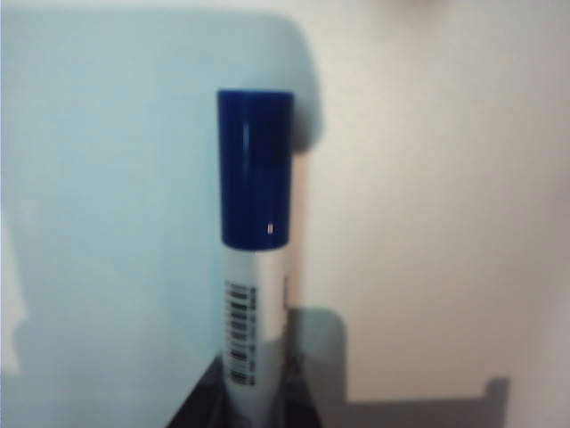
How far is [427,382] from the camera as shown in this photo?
10.8cm

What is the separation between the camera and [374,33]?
8.2cm

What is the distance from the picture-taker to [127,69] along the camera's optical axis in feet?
0.271

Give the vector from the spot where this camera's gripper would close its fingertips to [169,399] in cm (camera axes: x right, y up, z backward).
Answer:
(-2.3, -1.0, -1.2)

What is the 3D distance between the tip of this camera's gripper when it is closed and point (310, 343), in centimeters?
1.7

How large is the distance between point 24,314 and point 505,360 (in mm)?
122

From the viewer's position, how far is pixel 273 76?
8.4cm

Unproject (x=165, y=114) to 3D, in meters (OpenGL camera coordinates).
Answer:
(-0.027, 0.021, -0.085)

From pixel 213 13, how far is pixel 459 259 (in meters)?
0.077

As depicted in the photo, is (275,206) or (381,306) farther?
(381,306)

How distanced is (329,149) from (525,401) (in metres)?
0.088

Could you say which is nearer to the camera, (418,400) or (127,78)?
(127,78)

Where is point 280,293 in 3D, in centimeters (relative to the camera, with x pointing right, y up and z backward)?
(-0.3, -1.6, -8.1)

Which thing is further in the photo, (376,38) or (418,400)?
(418,400)

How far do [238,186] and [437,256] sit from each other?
0.172 feet

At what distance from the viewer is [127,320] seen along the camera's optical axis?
9.9 centimetres

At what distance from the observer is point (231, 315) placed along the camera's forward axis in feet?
0.263

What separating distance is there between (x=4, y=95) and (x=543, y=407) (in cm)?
15.3

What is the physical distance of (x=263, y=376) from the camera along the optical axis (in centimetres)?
8.2

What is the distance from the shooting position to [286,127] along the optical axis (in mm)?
74

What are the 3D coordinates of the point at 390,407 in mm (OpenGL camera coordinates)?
(26, -52, -110)

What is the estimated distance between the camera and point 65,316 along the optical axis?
0.099 meters

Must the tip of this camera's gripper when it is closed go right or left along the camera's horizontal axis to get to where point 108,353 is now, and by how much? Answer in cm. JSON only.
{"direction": "left", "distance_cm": 3.7}
